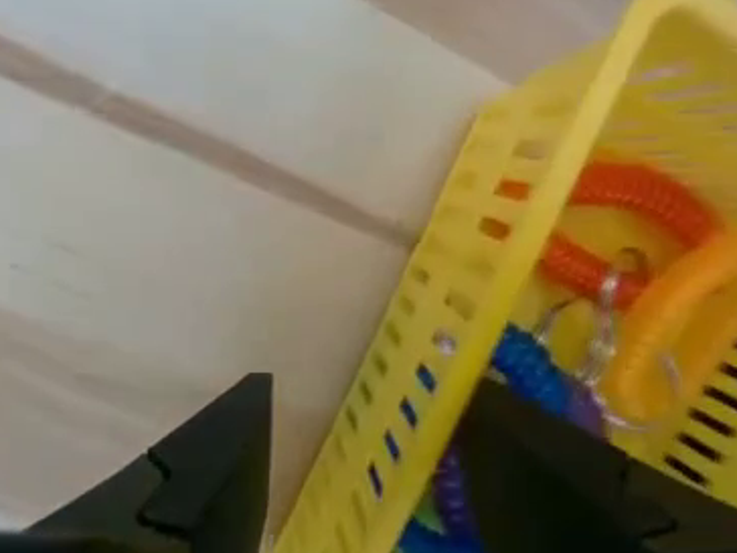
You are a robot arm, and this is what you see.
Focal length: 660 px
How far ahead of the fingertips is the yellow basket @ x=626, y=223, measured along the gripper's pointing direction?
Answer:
0.058 metres.
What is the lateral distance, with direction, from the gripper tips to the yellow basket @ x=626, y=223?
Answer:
Right by 0.068 metres.
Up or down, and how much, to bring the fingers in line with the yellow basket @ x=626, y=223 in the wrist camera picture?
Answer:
Up by 0.014 metres.
